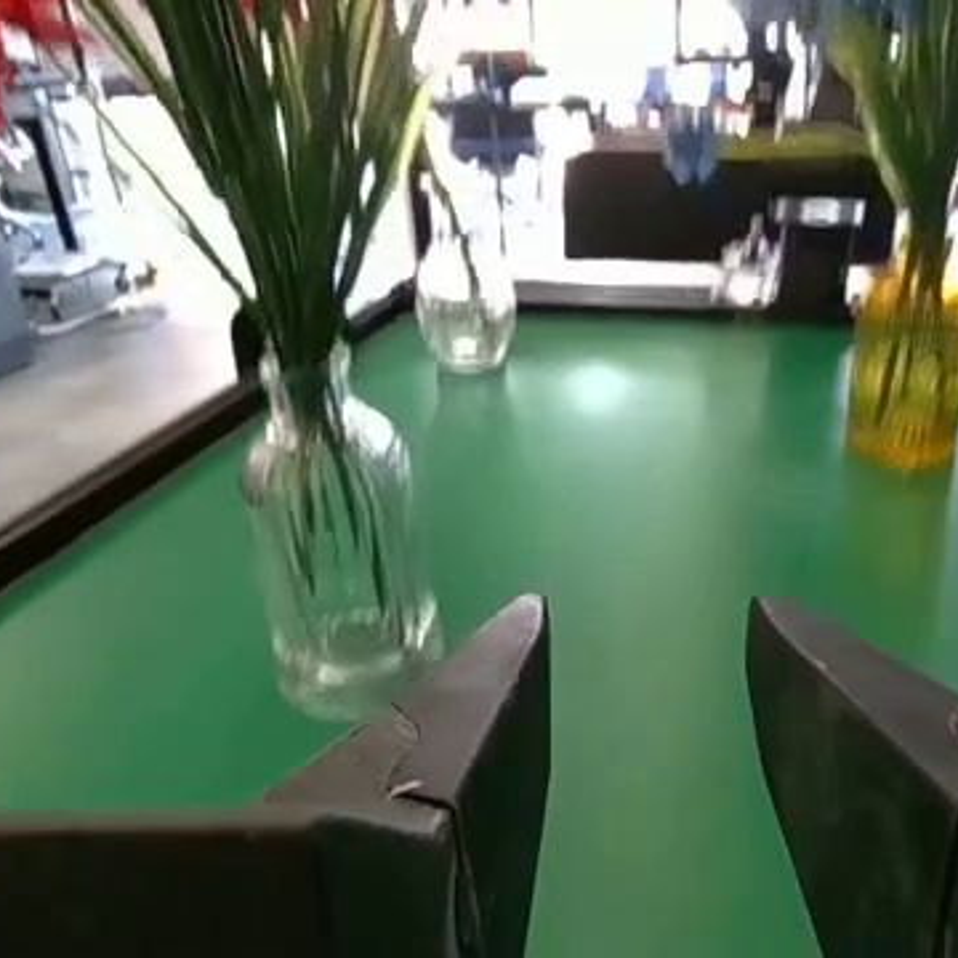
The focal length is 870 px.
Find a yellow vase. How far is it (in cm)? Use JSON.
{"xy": [914, 341], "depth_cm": 45.4}
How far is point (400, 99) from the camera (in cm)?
25.2
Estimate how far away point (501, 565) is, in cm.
40.6
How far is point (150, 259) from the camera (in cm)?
432.0
